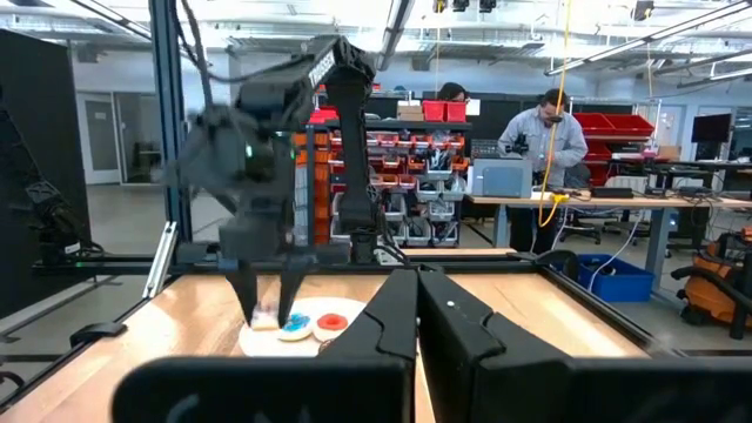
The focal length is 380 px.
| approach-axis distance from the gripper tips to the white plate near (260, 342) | 0.306 m |
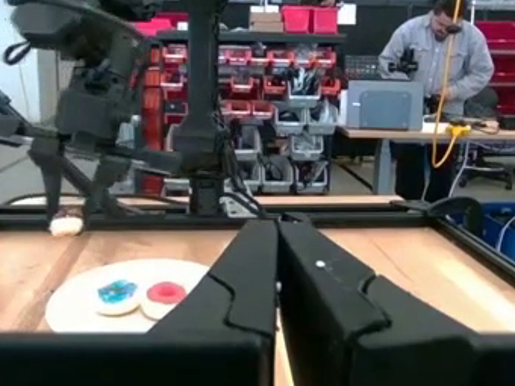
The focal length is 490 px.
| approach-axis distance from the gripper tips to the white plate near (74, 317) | 0.304 m |
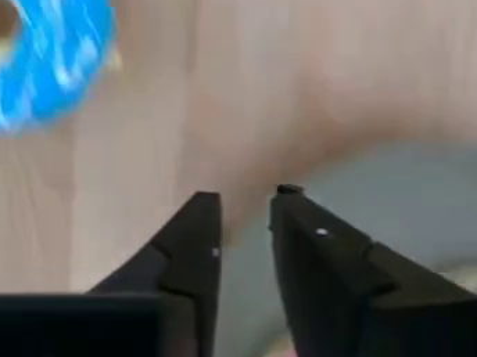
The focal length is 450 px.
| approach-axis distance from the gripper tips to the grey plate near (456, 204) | 0.104 m |
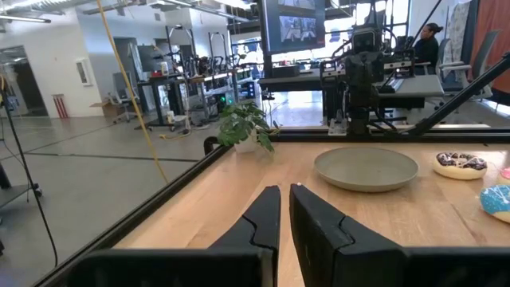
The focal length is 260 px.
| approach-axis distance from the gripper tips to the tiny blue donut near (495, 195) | 0.220 m |
